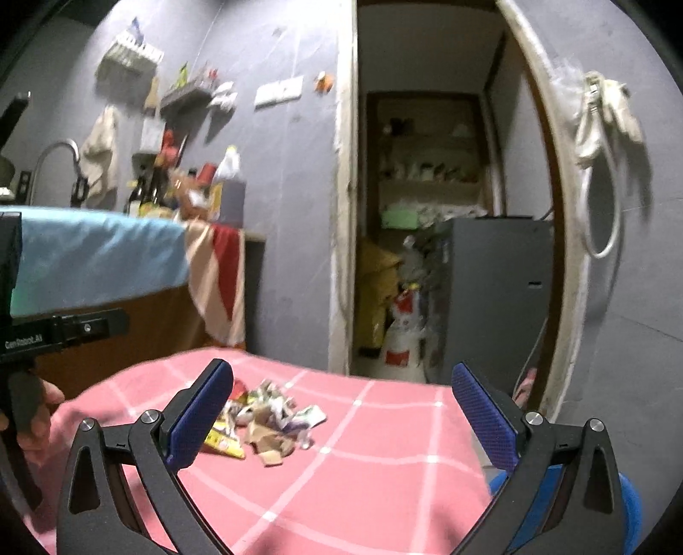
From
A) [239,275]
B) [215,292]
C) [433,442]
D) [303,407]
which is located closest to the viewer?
[433,442]

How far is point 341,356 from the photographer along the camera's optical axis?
733mm

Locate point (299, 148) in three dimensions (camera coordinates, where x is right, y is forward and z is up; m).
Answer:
(-0.115, 0.693, 0.398)

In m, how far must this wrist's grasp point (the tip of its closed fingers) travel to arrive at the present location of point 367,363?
1.54

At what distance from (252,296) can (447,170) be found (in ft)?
5.56

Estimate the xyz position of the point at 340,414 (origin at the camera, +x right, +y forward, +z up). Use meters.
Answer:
(0.002, 0.292, -0.159)

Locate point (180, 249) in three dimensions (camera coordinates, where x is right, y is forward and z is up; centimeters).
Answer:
(-29.9, 42.7, 6.5)

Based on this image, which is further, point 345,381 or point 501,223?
point 501,223

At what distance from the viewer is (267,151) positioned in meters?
0.72

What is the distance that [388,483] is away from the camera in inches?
6.65

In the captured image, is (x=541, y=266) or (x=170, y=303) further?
(x=541, y=266)

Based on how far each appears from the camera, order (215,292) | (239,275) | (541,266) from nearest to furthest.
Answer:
(215,292), (239,275), (541,266)

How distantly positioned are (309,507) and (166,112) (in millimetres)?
1285

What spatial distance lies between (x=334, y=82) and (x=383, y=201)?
49.52 inches

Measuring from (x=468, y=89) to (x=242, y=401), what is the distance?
240.4 centimetres

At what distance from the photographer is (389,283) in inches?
62.57

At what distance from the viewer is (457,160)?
169.3 centimetres

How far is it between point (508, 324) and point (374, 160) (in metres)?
1.49

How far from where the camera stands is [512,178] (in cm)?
129.4

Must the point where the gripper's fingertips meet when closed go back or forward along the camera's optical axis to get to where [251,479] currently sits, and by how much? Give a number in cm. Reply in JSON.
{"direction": "forward", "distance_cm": 3.9}

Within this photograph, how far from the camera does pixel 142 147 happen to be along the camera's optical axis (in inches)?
25.51

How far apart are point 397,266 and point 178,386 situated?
146.1cm

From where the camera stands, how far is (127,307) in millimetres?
318

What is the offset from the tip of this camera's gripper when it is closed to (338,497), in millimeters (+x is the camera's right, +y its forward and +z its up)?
(-1, 27, -131)

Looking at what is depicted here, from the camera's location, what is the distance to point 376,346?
1647mm

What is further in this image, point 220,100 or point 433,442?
point 220,100

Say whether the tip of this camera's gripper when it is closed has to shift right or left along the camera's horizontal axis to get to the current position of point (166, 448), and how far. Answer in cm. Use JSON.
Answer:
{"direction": "left", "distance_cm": 5.1}
